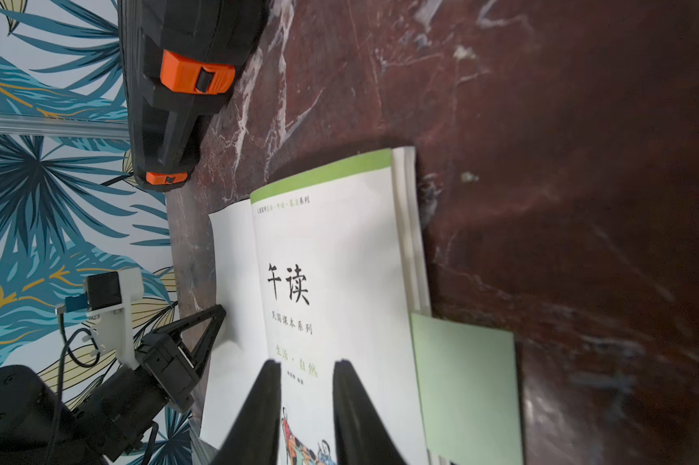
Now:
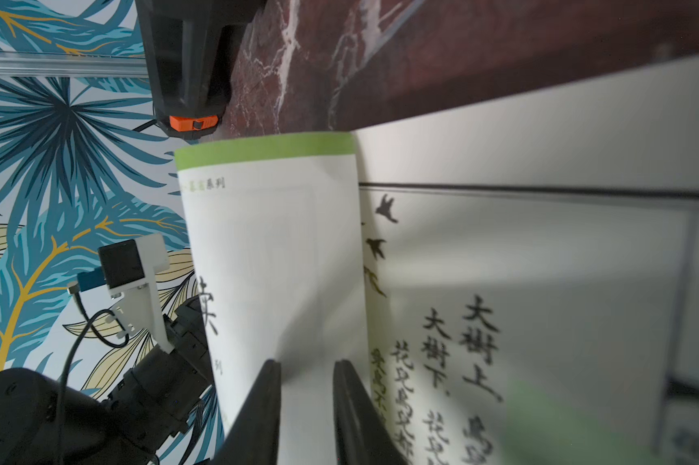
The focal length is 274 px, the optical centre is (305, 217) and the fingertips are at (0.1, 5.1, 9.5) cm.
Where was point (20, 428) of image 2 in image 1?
[19, 405]
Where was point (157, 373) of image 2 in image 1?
[123, 387]
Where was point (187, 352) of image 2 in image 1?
[153, 365]
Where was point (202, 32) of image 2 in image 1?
[184, 118]
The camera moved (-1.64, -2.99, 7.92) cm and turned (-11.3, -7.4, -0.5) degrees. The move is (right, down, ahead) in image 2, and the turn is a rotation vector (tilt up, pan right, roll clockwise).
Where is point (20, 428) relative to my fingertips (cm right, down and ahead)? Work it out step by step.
Same point in image 1: (19, 405)
Lens distortion: small
With the camera's turn undone = (19, 405) rotated by (11.3, 7.4, 0.5) degrees = (105, 318)
Disparity in y = 318 − 428 = -110 px
Pixels from centre = 318 − 217 = 101 px
Depth = (focal length × move down − pixels from centre × move ahead) / disparity = (274 × (-2.99) − 101 × 7.92) / (-110) = (-819.26 − 799.92) / (-110) = -1619.18 / (-110) = 14.7 cm
Right of the camera ≈ -15.3 cm
Down from the camera ≈ 10.6 cm
Offset = (right, down, depth) − fingertips = (-15.3, 10.6, 14.7) − (0.1, 5.1, 9.5) = (-15.4, 5.5, 5.2) cm
Would closing now pinch that exact spot? no
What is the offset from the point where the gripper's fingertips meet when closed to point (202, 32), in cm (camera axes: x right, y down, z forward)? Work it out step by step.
Same point in image 1: (184, 118)
Lens distortion: small
With the camera's turn undone = (184, 118) rotated by (11.3, 7.4, 0.5) degrees = (216, 57)
Disparity in y = 57 − 32 = 25 px
Pixels from centre = 57 − 217 = -160 px
Depth = (focal length × move down − pixels from centre × move ahead) / disparity = (274 × (-2.99) − (-160) × 7.92) / 25 = (-819.26 − (-1267.2)) / 25 = 447.94 / 25 = 17.9 cm
Right of the camera ≈ -6.7 cm
Down from the camera ≈ -11.3 cm
Offset = (right, down, depth) − fingertips = (-6.7, -11.3, 17.9) − (0.1, 5.1, 9.5) = (-6.8, -16.4, 8.4) cm
Would closing now pinch that exact spot? no
